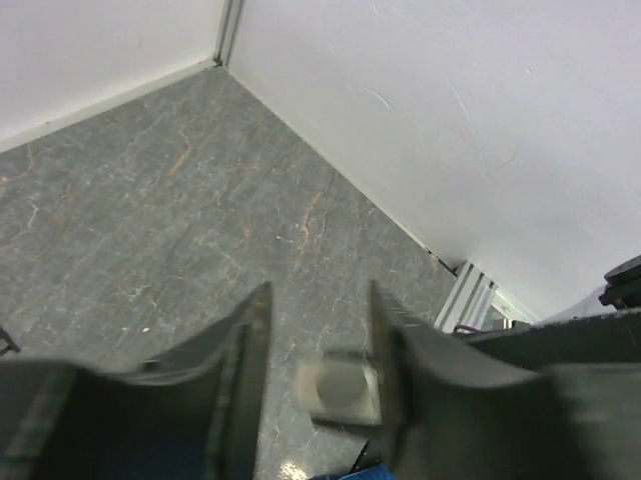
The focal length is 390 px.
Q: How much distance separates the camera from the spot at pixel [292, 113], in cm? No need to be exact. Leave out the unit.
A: 87
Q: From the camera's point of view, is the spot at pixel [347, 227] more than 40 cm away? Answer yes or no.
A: yes
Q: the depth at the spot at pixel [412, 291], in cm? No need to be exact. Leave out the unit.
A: 78
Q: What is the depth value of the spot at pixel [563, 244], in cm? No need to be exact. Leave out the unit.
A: 73
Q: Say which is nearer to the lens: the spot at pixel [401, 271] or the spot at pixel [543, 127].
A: spot at pixel [543, 127]
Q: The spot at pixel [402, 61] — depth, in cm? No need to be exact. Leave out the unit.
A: 70
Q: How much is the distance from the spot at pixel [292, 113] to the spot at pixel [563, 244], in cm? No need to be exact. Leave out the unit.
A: 61
